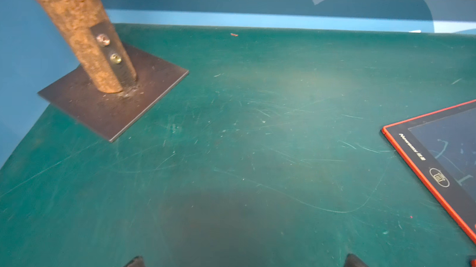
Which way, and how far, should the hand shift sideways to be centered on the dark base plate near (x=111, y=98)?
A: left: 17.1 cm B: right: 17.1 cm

A

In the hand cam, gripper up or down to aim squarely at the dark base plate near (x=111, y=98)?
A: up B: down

A

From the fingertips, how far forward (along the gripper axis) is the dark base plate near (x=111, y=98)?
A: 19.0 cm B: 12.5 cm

A

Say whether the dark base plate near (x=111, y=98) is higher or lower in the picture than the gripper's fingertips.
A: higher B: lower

A

